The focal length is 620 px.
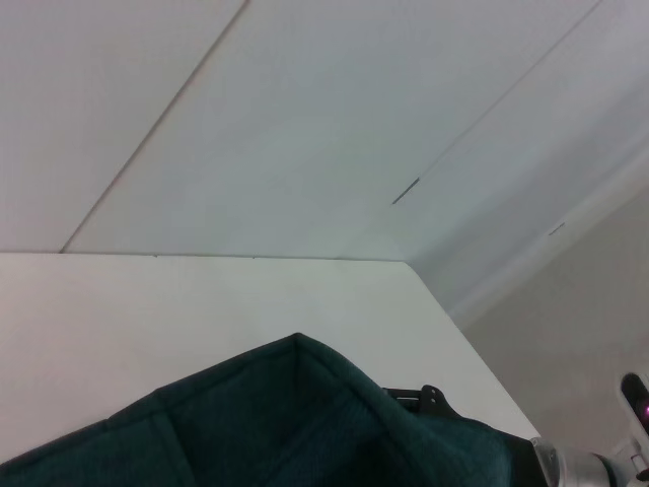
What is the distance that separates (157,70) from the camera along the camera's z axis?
0.362 meters

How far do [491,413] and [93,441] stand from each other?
21.78 inches

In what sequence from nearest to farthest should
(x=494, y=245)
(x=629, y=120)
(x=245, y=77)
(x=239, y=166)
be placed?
(x=245, y=77) → (x=239, y=166) → (x=629, y=120) → (x=494, y=245)

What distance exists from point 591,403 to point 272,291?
1.103 metres

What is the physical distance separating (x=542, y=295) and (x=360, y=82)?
114.4 centimetres

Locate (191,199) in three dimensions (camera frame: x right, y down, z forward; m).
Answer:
(-0.101, -0.037, 0.488)

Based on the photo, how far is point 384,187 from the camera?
26.08 inches

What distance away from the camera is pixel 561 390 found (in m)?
1.462

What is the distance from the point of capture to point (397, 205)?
0.726 metres

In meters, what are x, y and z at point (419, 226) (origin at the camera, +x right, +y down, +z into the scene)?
(0.135, -0.026, 0.828)

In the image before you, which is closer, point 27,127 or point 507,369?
point 27,127

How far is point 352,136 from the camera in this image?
53.7 centimetres

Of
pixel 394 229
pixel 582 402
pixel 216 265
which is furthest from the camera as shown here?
pixel 582 402

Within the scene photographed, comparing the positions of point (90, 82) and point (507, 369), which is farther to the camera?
point (507, 369)

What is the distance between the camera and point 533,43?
0.568 metres

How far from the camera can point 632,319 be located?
138.6cm

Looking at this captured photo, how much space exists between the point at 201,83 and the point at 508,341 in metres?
1.292

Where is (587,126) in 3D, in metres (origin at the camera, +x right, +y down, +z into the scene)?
(0.363, -0.162, 0.842)

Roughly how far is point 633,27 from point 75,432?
64.9 centimetres

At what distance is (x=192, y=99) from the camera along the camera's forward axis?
1.304ft

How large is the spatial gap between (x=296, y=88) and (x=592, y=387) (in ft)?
4.121

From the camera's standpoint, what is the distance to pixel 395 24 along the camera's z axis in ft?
1.446

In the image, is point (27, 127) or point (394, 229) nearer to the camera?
point (27, 127)
